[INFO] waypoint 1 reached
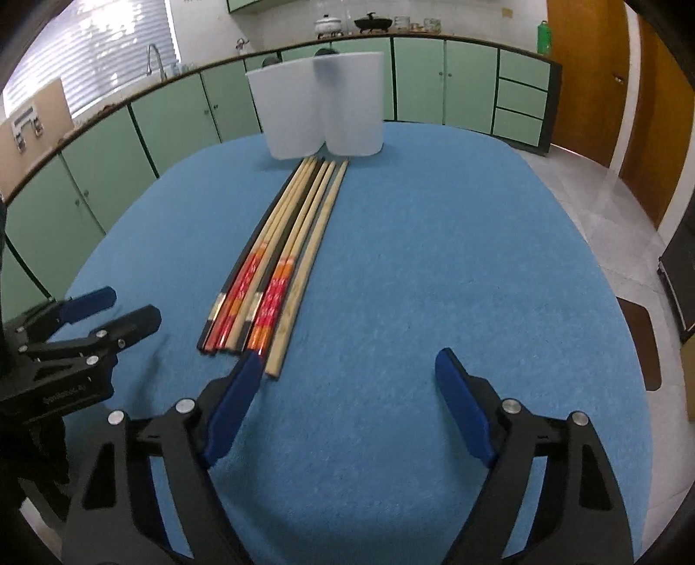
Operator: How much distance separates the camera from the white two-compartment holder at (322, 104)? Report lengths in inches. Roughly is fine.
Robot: It's about 9 inches away.
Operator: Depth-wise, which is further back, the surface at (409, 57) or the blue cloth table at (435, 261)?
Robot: The more distant is the surface at (409, 57).
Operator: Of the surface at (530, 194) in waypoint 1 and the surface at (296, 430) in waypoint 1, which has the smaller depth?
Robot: The surface at (296, 430) in waypoint 1 is the nearer one.
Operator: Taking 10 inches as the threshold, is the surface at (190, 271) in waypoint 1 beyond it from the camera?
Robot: no
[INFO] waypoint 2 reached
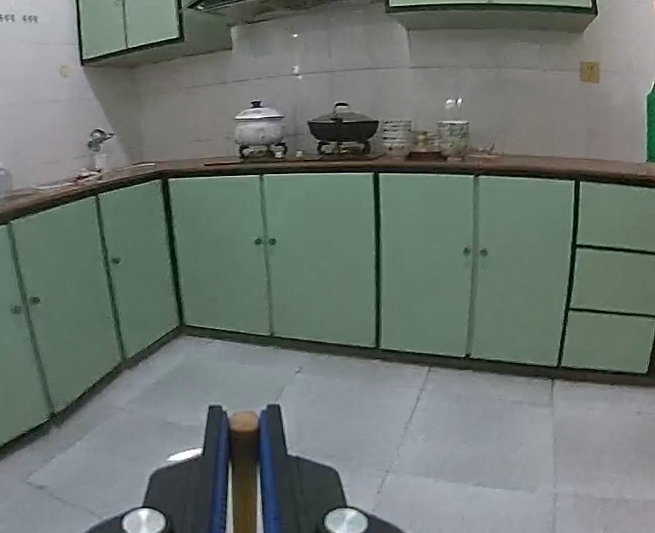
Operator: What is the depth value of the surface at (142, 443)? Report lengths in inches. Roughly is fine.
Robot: Depth: 60 inches.
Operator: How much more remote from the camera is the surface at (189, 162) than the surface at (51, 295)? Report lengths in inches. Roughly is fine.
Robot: 33 inches farther.
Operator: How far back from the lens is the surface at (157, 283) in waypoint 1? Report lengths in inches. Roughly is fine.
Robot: About 7 inches from the camera.
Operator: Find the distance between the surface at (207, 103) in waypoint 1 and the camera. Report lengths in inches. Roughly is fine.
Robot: I'd say 46 inches.
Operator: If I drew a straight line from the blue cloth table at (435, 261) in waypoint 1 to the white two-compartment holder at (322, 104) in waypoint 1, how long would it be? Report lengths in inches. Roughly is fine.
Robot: It's about 8 inches.
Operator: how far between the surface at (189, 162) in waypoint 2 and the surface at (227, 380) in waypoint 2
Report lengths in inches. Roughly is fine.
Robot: About 43 inches, straight-line.
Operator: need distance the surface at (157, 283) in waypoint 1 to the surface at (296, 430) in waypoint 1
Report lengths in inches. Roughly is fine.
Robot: The distance is about 7 inches.
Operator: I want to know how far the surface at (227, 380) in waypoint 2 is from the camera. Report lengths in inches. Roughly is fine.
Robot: The surface at (227, 380) in waypoint 2 sits about 76 inches away.
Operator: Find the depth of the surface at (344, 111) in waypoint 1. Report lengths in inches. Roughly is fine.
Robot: That's 9 inches.
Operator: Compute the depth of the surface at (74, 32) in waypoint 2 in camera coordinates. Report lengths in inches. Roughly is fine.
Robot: 87 inches or so.
